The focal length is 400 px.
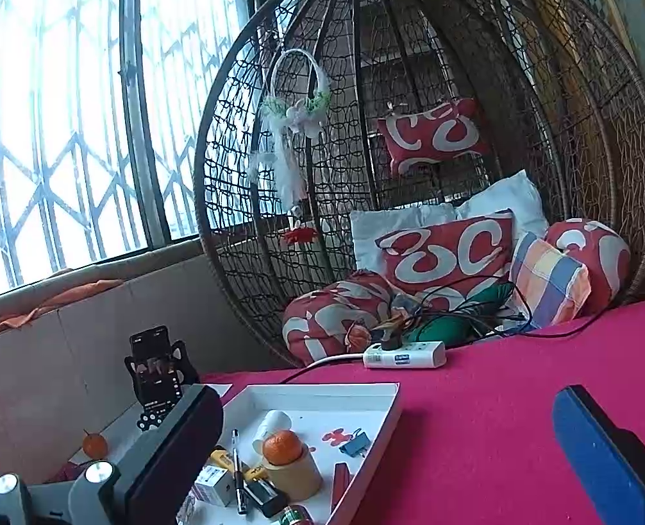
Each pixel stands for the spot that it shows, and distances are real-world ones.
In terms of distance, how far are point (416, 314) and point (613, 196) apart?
1.757 ft

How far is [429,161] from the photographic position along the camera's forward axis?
112.7 centimetres

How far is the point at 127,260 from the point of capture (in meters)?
0.804

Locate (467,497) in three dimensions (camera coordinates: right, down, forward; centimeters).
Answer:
(12.1, 21.2, 29.0)

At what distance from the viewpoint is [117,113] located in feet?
3.230

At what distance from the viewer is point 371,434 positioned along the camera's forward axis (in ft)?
1.448

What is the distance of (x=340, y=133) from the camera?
46.22 inches

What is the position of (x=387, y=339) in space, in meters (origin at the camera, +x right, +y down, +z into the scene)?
(0.101, 0.121, 0.605)

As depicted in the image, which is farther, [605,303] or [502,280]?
[502,280]

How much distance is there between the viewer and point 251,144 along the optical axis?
0.982 meters

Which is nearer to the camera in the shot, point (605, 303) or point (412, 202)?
point (605, 303)

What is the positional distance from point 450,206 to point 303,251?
0.468 meters

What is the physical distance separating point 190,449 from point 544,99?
118.7 centimetres

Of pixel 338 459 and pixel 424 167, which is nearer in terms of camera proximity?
pixel 338 459

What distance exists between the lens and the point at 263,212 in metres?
1.026

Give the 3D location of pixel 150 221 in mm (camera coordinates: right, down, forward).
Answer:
(-473, -112, 1007)

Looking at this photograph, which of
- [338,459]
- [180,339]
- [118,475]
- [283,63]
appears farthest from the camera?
[283,63]

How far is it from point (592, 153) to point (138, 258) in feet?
3.595

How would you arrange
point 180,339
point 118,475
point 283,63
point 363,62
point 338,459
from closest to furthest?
point 118,475, point 338,459, point 180,339, point 283,63, point 363,62

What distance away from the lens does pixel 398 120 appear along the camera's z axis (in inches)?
44.38

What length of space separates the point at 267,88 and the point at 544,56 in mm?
790

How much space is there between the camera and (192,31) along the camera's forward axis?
1.400 meters

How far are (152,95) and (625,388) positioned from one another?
4.767 feet
